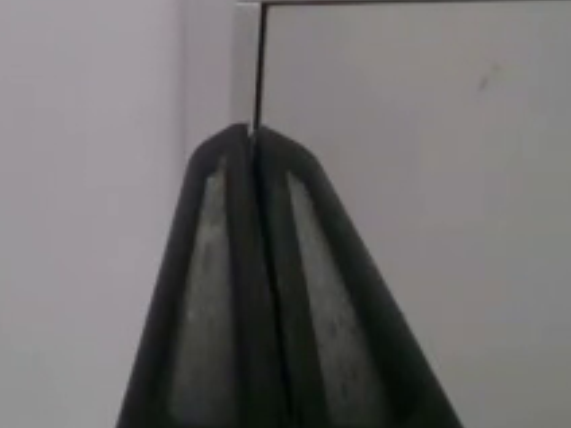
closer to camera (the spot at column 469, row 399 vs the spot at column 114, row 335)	the spot at column 469, row 399
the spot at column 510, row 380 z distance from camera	492 mm
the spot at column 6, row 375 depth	849 mm
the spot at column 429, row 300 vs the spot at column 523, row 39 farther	the spot at column 429, row 300
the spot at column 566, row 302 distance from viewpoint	458 mm
